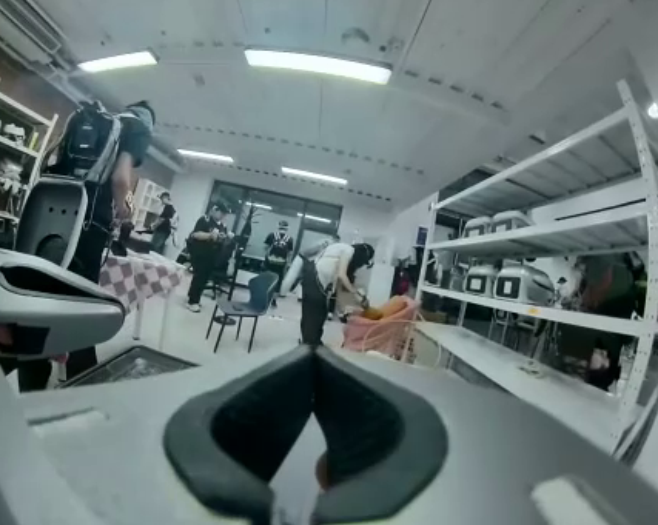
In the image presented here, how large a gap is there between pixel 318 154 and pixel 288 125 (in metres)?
0.884

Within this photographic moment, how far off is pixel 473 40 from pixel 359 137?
6.515ft

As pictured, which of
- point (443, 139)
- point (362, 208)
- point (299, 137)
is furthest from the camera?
point (362, 208)

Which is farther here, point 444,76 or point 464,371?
point 464,371

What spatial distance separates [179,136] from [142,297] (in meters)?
4.086

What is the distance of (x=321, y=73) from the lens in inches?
74.57

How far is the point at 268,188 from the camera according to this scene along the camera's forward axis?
16.748 feet

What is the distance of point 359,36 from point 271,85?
151.6 cm

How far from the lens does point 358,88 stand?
2038 mm

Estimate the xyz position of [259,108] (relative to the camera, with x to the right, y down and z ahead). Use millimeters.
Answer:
(-935, -2080, 2639)

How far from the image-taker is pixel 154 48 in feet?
4.872

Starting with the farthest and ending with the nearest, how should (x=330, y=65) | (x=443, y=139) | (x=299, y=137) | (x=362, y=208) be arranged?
(x=362, y=208) > (x=299, y=137) > (x=443, y=139) > (x=330, y=65)

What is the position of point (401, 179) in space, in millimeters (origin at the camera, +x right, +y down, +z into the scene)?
(1388, -1547, 4106)

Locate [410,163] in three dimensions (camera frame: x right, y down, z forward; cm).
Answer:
(134.5, -156.9, 344.3)

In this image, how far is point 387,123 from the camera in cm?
255.6

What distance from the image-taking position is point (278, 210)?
203.56 inches

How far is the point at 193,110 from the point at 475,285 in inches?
168.59

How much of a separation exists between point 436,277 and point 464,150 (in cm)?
351.7

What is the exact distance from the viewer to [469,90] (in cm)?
168.2

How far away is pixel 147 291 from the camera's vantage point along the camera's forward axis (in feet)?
4.050

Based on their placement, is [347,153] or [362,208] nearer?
[347,153]

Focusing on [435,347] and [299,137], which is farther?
[299,137]

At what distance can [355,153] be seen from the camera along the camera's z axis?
348.6 centimetres
